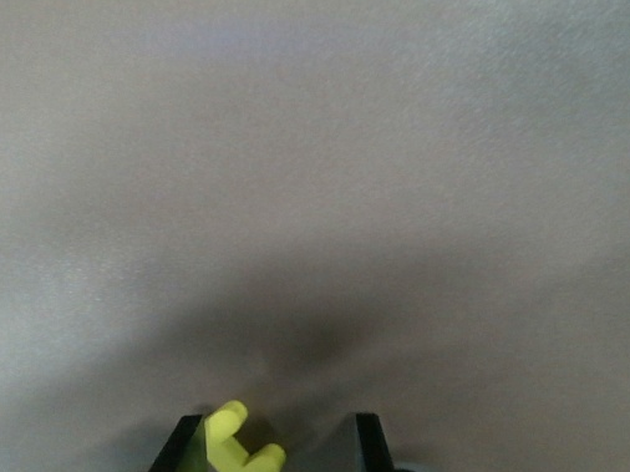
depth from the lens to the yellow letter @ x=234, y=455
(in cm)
around 15.8 centimeters
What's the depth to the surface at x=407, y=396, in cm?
around 15.3 centimeters
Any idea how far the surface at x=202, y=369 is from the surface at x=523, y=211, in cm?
around 11.6 centimeters
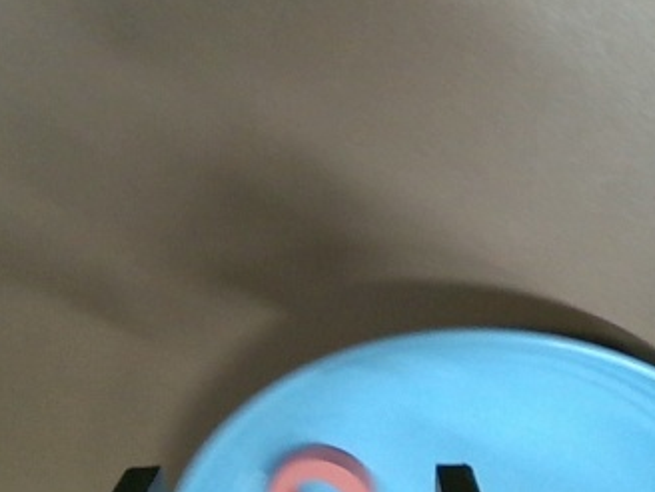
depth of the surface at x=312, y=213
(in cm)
around 22.1 centimeters
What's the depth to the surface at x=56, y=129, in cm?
around 22.3 centimeters
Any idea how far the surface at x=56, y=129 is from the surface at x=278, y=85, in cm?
around 6.7 centimeters
